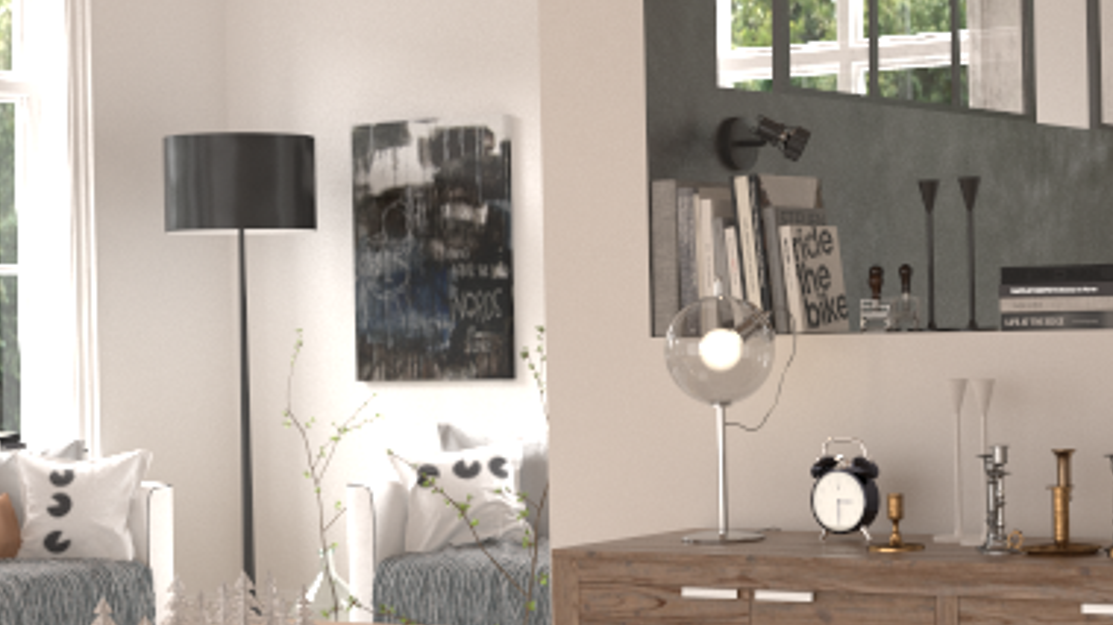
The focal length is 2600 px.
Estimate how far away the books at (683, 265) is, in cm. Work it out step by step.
Edge pixels: (657, 177), (658, 337)
True span ~ 28.3 cm
Span in pixels = sqrt((658 - 657)**2 + (337 - 177)**2) = 160 px
Distance = focal length * true span / span in pixels = 2600 * 28.3 / 160 = 459.9 cm
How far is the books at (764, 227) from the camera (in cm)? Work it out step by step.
Edge pixels: (769, 174), (794, 330)
True span ~ 27.6 cm
Span in pixels = sqrt((794 - 769)**2 + (330 - 174)**2) = 158 px
Distance = focal length * true span / span in pixels = 2600 * 27.6 / 158 = 454.2 cm
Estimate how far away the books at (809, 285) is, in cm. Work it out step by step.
Edge pixels: (804, 222), (822, 333)
True span ~ 19.4 cm
Span in pixels = sqrt((822 - 804)**2 + (333 - 222)**2) = 112 px
Distance = focal length * true span / span in pixels = 2600 * 19.4 / 112 = 450.4 cm
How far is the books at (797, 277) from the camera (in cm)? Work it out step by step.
Edge pixels: (796, 209), (813, 331)
True span ~ 21.4 cm
Span in pixels = sqrt((813 - 796)**2 + (331 - 209)**2) = 123 px
Distance = focal length * true span / span in pixels = 2600 * 21.4 / 123 = 452.4 cm
